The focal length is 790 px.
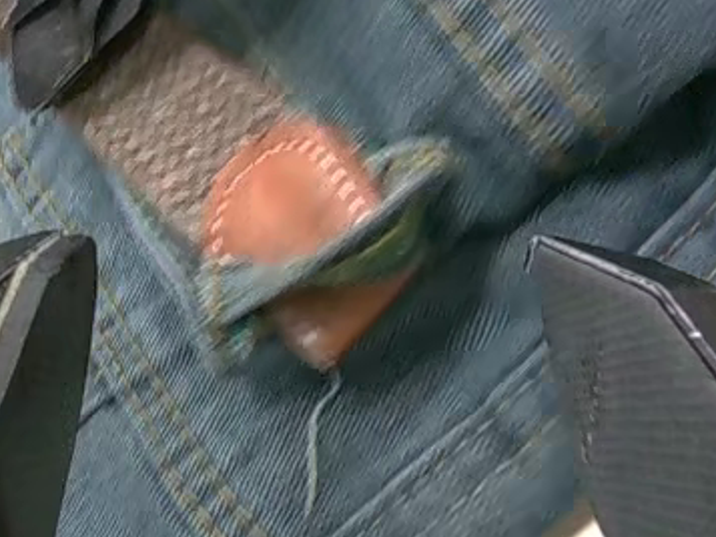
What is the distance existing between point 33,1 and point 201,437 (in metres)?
0.09

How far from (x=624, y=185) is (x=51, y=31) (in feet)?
0.35

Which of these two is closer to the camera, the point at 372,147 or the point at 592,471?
the point at 592,471

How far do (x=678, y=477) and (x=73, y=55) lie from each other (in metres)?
0.12

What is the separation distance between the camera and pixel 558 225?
14.1 centimetres

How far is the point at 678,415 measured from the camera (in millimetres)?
79

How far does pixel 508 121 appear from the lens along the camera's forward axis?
5.36 inches

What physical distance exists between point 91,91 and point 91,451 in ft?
0.24

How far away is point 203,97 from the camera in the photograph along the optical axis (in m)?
0.15

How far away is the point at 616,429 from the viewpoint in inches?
3.80

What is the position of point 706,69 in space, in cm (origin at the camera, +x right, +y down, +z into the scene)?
(5.4, -3.2, 13.1)

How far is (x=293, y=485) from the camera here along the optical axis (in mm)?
144

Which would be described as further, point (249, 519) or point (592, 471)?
point (249, 519)

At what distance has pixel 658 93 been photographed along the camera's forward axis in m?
0.13

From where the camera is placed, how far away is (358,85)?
153 millimetres

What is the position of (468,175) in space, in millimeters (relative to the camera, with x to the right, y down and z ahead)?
(18, -16, 139)

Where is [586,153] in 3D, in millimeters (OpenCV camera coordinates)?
(37, -19, 135)

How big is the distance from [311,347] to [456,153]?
0.04 metres

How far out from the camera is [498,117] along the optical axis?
0.449 ft
